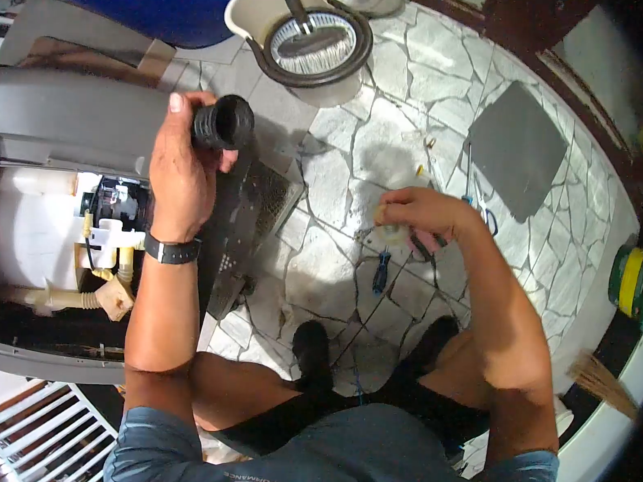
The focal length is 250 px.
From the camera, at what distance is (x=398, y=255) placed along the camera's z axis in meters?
0.64

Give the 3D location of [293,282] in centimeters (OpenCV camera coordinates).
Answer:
(-7.8, 11.7, 70.2)

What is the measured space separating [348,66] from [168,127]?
40.7cm

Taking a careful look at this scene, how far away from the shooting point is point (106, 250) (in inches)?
12.22

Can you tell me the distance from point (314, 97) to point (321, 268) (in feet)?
1.55

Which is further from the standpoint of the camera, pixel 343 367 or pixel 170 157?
pixel 343 367

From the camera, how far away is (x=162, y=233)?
0.20m

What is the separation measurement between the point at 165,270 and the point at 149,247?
0.03 meters

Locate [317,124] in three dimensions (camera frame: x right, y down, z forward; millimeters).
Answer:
(-5, -316, 634)

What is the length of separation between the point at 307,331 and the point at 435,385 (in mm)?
435

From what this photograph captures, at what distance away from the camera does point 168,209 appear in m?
0.19

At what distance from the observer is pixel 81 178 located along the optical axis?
288 mm

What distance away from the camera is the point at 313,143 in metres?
0.64

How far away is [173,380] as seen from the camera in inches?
10.34

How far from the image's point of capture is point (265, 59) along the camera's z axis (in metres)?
0.43

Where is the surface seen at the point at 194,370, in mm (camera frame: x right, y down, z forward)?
(-189, 200, 311)

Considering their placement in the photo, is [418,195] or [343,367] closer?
[418,195]

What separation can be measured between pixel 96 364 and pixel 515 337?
0.60 meters

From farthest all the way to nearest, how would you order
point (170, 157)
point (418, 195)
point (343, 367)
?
point (343, 367) → point (418, 195) → point (170, 157)

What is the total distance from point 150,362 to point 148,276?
0.396ft

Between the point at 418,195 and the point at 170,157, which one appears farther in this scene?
the point at 418,195

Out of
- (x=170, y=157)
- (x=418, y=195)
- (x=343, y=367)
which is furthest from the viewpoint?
(x=343, y=367)

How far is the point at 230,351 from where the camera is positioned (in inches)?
30.46
